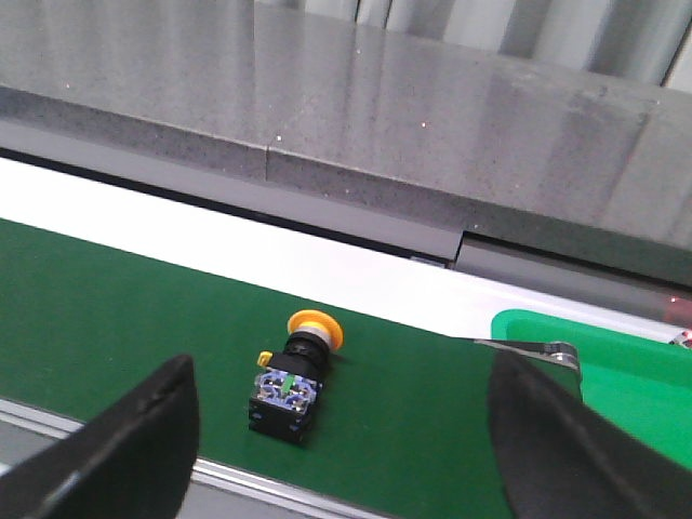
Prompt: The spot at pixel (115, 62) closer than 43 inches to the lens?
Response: Yes

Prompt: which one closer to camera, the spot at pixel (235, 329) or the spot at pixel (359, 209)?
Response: spot at pixel (235, 329)

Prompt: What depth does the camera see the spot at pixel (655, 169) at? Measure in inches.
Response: 26.6

